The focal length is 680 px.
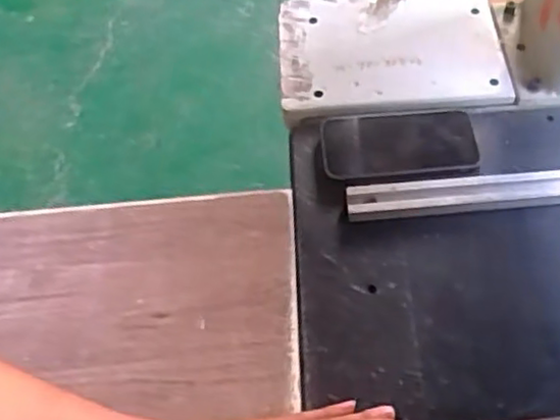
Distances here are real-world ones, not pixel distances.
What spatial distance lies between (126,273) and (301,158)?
0.628 ft

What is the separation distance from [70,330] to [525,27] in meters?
0.559

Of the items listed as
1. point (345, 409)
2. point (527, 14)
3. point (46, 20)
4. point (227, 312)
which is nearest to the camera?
point (345, 409)

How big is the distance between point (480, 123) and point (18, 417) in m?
0.482

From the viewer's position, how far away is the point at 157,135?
1.734 meters

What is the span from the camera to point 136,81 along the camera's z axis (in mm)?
1832

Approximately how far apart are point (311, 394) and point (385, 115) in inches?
11.12

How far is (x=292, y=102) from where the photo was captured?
27.63 inches

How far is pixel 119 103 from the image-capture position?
5.894ft

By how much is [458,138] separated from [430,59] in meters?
0.099

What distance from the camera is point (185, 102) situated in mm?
1756

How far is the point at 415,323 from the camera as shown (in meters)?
0.593

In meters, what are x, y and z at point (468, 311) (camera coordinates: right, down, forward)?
(0.167, 0.089, 0.592)

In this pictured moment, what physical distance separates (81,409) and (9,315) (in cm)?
18.3

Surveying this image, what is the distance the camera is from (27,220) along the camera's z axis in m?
0.680

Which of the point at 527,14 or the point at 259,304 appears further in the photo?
the point at 527,14

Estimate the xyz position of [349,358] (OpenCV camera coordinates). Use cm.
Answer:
(6.1, 12.3, 58.4)

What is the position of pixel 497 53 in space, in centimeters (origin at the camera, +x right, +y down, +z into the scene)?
(24.1, -17.4, 71.9)

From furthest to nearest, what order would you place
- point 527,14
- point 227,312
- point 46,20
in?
point 46,20, point 527,14, point 227,312

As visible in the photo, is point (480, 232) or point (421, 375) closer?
point (421, 375)

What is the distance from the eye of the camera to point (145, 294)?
2.089 ft

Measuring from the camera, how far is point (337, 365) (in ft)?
1.909

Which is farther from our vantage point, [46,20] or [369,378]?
[46,20]
